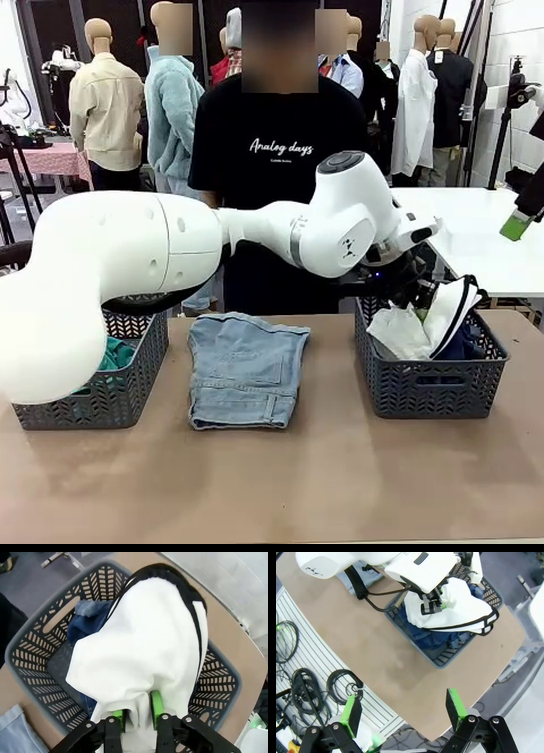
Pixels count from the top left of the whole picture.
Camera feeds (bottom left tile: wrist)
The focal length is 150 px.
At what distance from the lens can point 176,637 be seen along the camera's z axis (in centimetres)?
12.1

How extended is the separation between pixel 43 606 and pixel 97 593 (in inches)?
4.39

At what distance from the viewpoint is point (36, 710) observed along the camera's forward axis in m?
0.26

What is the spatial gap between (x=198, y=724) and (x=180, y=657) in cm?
5.6

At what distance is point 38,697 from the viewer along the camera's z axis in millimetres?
165

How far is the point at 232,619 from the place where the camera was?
368mm

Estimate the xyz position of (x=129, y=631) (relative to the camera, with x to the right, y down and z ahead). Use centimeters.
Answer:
(-0.3, -1.8, 12.3)

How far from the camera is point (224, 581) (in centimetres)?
115.7

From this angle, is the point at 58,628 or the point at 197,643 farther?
the point at 58,628

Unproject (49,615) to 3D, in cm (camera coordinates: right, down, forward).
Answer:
(-12.7, -5.7, 20.1)

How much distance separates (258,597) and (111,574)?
1441 mm

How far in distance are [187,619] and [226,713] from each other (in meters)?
0.16

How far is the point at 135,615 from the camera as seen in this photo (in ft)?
0.41

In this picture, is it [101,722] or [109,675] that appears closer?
[101,722]

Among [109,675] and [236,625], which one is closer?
[109,675]

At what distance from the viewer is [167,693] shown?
0.13 metres

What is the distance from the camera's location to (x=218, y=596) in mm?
1344

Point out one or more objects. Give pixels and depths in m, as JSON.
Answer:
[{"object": "dark blue jeans", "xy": [86, 619], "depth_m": 0.223}]
